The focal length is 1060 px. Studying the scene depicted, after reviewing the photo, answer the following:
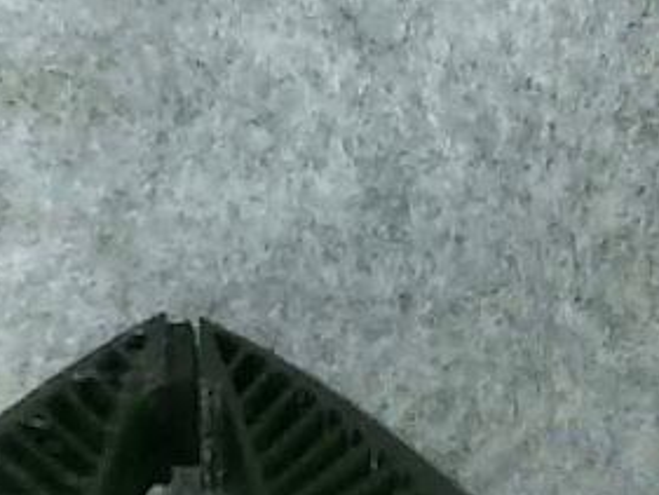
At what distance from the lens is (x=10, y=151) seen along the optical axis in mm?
132

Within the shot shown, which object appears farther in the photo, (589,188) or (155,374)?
(589,188)

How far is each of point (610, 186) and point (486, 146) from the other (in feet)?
0.056

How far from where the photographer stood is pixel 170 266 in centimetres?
13.4

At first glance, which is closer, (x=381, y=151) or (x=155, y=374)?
(x=155, y=374)

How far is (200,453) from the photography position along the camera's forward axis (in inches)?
4.91

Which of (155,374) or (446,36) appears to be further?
(446,36)

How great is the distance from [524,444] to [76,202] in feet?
0.212

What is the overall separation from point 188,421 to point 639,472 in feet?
0.193

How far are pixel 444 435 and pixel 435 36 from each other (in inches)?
2.02

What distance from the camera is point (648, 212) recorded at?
0.141 m

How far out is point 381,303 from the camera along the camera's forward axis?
13.7cm

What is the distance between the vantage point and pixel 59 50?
0.133m

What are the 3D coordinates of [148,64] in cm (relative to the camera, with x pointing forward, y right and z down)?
(13.5, -2.3, -2.3)

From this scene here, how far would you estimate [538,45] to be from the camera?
0.141 metres

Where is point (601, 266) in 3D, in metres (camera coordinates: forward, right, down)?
(0.140, 0.035, 0.002)

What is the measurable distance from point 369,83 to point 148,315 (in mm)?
41

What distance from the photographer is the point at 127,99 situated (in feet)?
0.440

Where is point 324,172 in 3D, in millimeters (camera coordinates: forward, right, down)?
(137, -1, -10)

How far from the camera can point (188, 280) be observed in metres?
0.134

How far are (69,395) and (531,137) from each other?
6.8 centimetres
